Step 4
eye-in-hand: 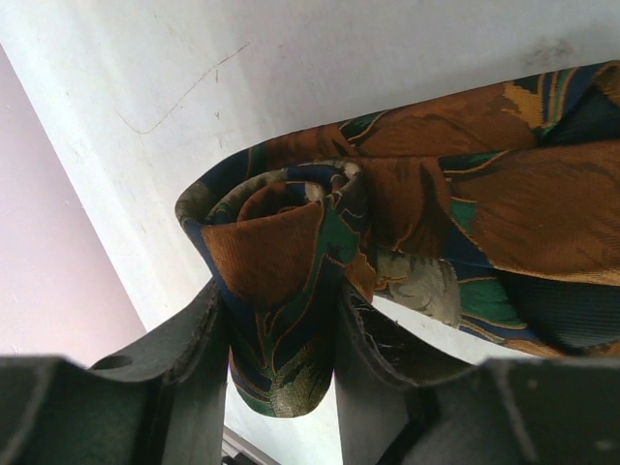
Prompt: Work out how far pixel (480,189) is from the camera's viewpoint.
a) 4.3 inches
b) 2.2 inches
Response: a) 4.3 inches

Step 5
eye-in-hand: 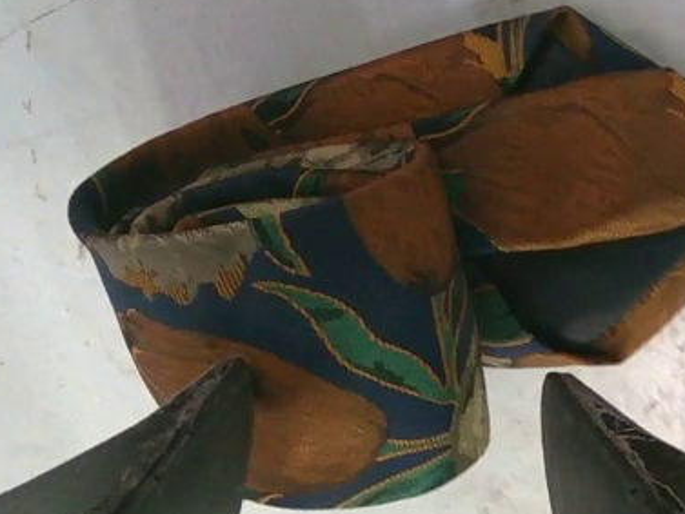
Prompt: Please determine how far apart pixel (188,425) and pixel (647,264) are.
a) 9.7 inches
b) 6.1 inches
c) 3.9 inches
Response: c) 3.9 inches

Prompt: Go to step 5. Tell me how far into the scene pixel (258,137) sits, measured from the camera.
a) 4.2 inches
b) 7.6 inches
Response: b) 7.6 inches

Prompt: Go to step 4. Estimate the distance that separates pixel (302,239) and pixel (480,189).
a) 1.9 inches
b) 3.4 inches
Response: a) 1.9 inches

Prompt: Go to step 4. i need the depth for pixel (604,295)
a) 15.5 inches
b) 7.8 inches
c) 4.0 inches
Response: c) 4.0 inches

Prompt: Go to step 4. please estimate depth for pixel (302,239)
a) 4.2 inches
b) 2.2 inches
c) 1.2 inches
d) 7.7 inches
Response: a) 4.2 inches

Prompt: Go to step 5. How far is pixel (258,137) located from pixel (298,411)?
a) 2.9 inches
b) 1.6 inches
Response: a) 2.9 inches

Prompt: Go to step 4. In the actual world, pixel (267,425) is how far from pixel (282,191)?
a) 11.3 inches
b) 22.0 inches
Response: a) 11.3 inches

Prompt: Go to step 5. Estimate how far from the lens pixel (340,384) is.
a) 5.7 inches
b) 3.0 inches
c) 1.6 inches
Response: a) 5.7 inches

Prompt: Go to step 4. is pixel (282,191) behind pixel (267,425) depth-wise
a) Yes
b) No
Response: b) No

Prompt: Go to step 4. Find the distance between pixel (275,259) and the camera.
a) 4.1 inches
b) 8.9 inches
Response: a) 4.1 inches

